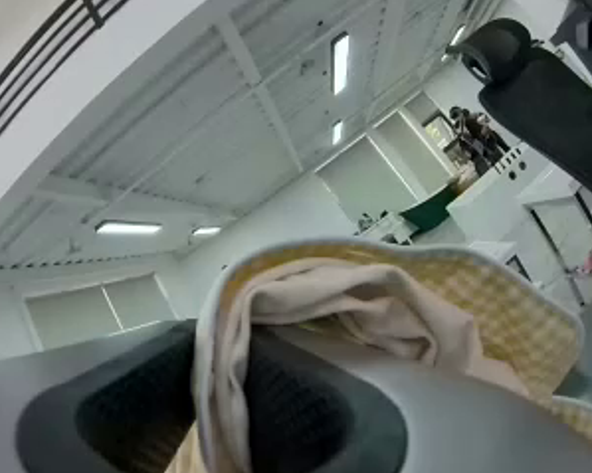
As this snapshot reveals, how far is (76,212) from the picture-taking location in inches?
104.98

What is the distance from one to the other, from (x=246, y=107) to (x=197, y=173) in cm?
118.5

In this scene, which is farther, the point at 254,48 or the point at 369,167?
the point at 369,167

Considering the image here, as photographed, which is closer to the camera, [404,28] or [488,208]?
[488,208]

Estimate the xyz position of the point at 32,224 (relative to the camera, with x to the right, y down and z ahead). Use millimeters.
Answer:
(-2623, 1, 2313)

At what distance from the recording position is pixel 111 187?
271.6 cm

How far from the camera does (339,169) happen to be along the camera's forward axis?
647.0 cm

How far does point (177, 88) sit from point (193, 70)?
0.656ft

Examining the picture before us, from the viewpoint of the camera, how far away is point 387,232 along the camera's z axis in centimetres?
579.6

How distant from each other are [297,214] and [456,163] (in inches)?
140.55

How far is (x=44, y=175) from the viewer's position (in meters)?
1.563

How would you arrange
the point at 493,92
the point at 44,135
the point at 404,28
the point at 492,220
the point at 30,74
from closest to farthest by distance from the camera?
the point at 493,92
the point at 44,135
the point at 30,74
the point at 492,220
the point at 404,28

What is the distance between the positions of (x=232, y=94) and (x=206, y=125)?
416 millimetres

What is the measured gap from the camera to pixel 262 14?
1.914m

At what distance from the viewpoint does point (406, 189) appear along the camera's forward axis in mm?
6286

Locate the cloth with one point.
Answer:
(379, 325)

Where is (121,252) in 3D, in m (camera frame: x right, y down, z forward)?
(-3.021, 0.383, 4.742)

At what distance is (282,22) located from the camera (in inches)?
84.35
